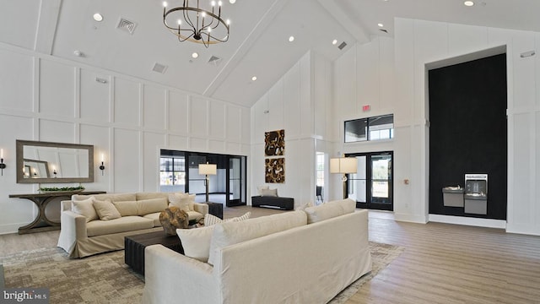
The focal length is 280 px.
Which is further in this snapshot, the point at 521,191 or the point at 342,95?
the point at 342,95

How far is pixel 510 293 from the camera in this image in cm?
299

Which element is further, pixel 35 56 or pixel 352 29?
pixel 352 29

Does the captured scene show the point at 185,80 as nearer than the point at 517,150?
No

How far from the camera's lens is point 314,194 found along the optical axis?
9484mm

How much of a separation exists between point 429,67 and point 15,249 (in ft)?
31.6

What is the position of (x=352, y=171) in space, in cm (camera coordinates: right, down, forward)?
(140, 34, 480)

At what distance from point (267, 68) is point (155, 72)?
3.68 metres

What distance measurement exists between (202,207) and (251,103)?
605 cm

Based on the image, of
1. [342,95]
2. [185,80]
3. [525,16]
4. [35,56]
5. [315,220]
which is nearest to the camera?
[315,220]

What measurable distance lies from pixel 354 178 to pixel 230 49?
234 inches

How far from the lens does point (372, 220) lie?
7297 millimetres

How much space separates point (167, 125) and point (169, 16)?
3.13 m

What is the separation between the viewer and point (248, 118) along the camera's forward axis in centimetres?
1127

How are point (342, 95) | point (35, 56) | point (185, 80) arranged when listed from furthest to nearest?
point (342, 95) > point (185, 80) > point (35, 56)

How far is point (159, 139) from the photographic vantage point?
27.3ft

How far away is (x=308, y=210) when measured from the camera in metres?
2.92

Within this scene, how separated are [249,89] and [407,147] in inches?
221

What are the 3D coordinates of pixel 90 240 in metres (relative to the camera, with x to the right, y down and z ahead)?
(-2.65, 1.31, 4.18)

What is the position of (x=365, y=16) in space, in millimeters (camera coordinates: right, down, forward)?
(2711, -3834, 8000)

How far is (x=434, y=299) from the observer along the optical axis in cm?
285

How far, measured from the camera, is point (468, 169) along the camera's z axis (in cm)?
687

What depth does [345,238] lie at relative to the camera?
312 cm
